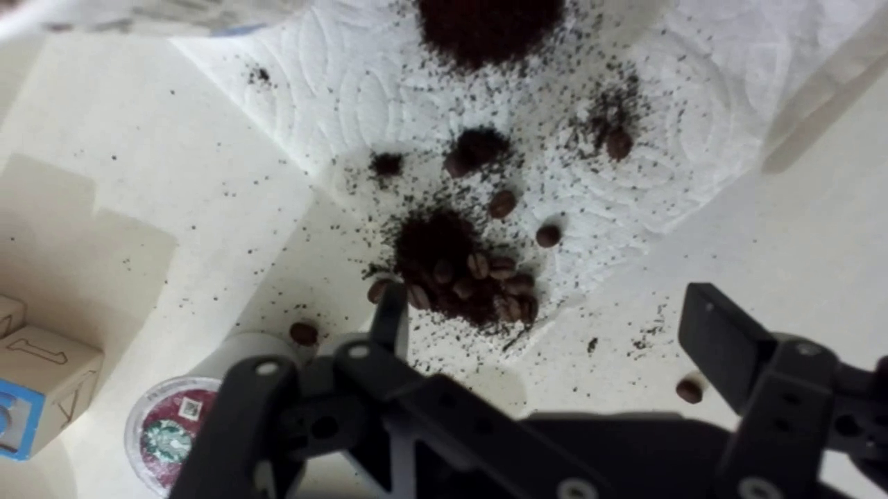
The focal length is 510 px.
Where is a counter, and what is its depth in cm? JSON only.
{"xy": [228, 188], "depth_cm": 17.9}
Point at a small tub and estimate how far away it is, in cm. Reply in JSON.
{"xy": [166, 440], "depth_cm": 15.4}
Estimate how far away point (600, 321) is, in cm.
19.3
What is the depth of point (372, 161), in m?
0.175
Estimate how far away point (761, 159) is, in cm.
17.6
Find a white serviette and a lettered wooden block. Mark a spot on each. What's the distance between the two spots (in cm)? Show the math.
White serviette: pixel (666, 166), depth ~ 17.6 cm
Lettered wooden block: pixel (49, 378), depth ~ 17.4 cm
Gap in the image plane ~ 22.4 cm
Depth gap = 17.6 - 17.4 = 0.2 cm
Distance = sqrt(gap in the image plane**2 + depth gap**2) = sqrt(22.4**2 + 0.2**2) = 22.4 cm
